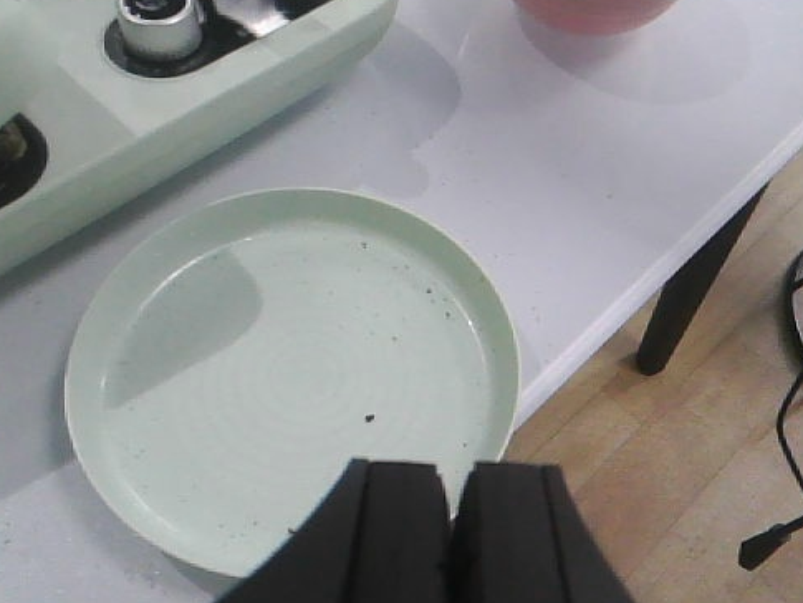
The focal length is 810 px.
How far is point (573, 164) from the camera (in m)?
0.44
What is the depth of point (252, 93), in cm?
37.3
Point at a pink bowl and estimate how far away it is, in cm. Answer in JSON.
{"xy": [578, 4], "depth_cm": 43.4}
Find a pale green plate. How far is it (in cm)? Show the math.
Pixel: (292, 332)
Opposite edges: (74, 441), (499, 299)
Size in the image = sqrt((499 - 74)**2 + (441 - 299)**2) = 448 px
Real size ~ 18.2 cm
Distance from the camera = focal length * real size / size in the image = 810 * 18.2 / 448 = 32.9 cm
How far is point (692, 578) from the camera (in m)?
1.12
